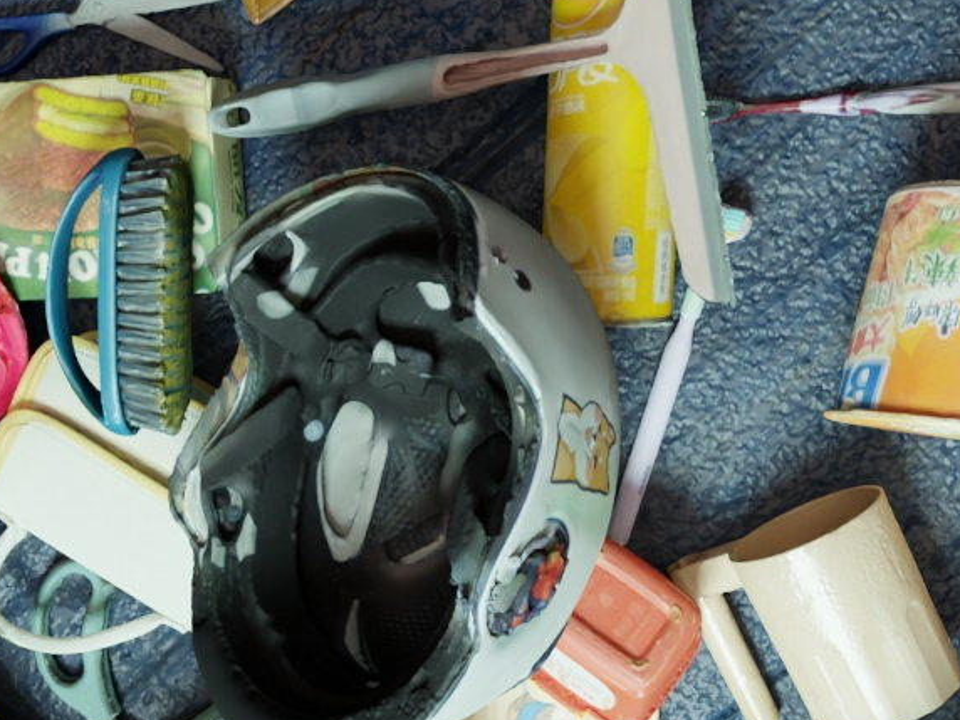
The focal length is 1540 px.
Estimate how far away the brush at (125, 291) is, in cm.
76.4
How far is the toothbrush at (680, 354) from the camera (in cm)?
80.5
